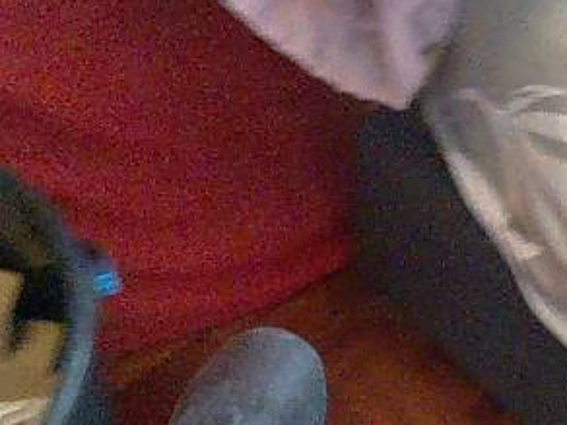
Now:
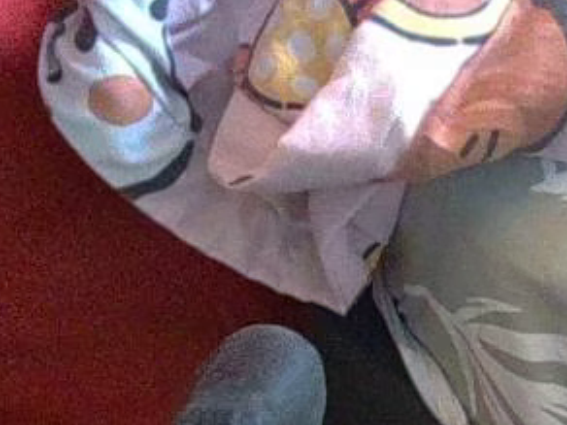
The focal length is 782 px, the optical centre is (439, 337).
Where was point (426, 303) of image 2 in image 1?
[477, 108]
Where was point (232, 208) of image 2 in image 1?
[302, 5]
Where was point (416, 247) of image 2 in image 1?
[474, 39]
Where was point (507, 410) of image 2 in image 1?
[546, 198]
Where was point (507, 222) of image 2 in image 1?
[559, 10]
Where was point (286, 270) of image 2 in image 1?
[349, 68]
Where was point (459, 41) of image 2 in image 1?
out of view
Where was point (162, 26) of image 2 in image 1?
out of view
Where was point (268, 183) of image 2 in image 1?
out of view
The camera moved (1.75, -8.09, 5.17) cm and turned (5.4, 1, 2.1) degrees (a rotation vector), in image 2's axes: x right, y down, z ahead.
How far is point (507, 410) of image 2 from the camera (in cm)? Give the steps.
Match in image 1: (546, 198)
Lens distortion: small
Corrected for the turn = (546, 198) rotated by (-5.4, -1, -2.1) degrees = (527, 270)
Shift in y = 270 - 410 = -140 px
Pixels from centre = 270 - 337 = -67 px
Depth = (focal length × move down - pixels from centre × move ahead) / shift = (782 × (-8.09) - (-67) × 5.17) / (-140) = (-6326.38 - (-346.39)) / (-140) = -5979.99 / (-140) = 42.7 cm
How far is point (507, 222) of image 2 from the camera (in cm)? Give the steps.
Match in image 1: (559, 10)
Lens distortion: small
Corrected for the turn = (559, 10) rotated by (-5.4, -1, -2.1) degrees = (531, 90)
Shift in y = 90 - 222 = -132 px
Pixels from centre = 90 - 337 = -247 px
Depth = (focal length × move down - pixels from centre × move ahead) / shift = (782 × (-8.09) - (-247) × 5.17) / (-132) = (-6326.38 - (-1276.99)) / (-132) = -5049.39 / (-132) = 38.3 cm
